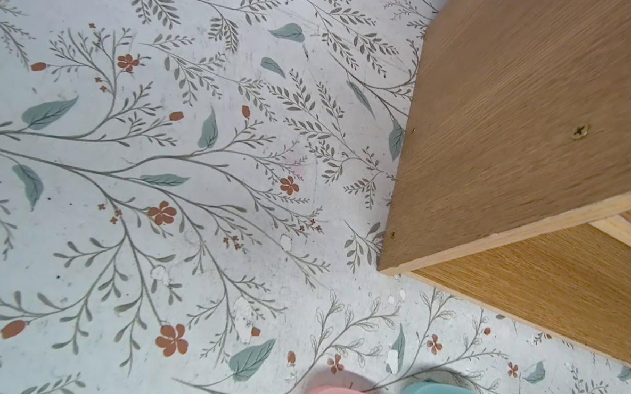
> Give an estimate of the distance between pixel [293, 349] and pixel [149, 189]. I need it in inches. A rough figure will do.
5
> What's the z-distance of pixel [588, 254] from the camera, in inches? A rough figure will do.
13
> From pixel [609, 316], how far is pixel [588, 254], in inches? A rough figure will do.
2
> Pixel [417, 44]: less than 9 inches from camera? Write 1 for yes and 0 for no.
0
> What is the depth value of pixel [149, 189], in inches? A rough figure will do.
10
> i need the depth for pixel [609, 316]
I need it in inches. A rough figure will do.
12
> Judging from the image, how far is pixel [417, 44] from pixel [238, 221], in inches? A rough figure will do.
10
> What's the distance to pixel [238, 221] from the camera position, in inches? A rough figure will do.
10
